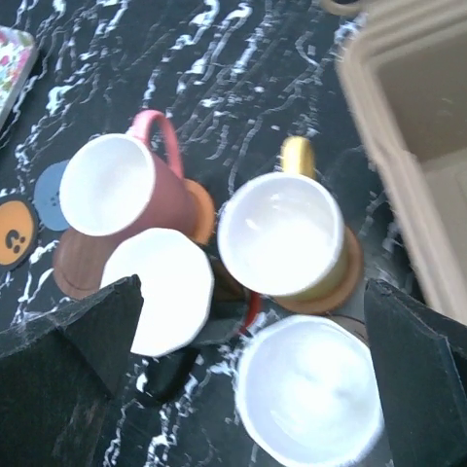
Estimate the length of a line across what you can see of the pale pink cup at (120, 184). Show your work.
True size ≈ 11.2 cm
Edge pixels: (60, 201), (182, 168)
Size in pixels = √((182 - 60)² + (201 - 168)²) = 126 px
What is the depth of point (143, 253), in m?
0.290
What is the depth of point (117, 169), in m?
0.323
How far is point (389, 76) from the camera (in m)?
0.232
